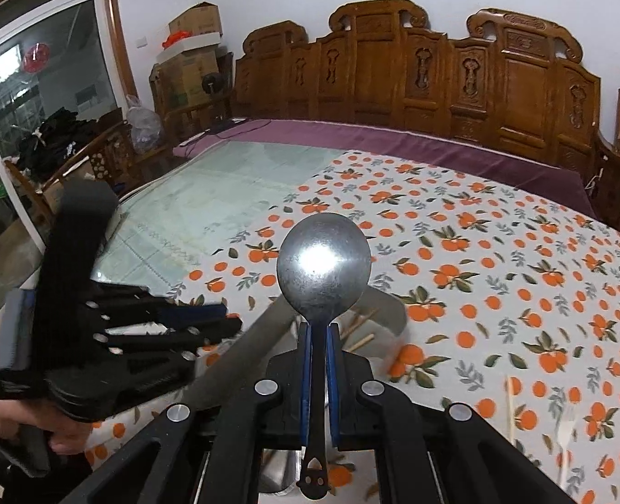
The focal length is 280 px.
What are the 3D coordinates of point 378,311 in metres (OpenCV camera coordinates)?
(0.070, 0.060, 0.279)

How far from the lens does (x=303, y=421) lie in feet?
0.225

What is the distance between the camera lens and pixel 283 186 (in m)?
0.588

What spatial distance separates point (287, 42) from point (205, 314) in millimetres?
1709

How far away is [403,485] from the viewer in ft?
0.134

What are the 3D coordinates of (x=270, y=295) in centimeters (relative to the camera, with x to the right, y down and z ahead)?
(-5.1, 5.5, 35.2)

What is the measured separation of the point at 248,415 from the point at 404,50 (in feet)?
4.621

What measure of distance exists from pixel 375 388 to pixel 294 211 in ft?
1.436

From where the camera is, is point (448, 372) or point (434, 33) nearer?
point (448, 372)

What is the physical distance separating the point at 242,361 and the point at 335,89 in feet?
4.670

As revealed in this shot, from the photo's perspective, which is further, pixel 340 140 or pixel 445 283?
pixel 340 140

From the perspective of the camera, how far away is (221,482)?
0.043 metres

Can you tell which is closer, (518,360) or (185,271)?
(518,360)

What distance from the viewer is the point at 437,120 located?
1.044m

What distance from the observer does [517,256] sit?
1.096ft

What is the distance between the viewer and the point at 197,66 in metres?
1.519

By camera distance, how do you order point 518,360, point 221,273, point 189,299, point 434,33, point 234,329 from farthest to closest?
point 434,33 → point 221,273 → point 189,299 → point 518,360 → point 234,329

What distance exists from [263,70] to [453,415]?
1.913m

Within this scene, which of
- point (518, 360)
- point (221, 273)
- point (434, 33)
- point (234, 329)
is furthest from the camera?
point (434, 33)

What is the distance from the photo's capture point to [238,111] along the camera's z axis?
1774mm

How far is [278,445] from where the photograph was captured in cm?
6.4

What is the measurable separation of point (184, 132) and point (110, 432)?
70.97 inches

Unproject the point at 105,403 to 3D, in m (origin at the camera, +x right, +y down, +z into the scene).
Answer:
(-0.094, 0.068, 0.089)
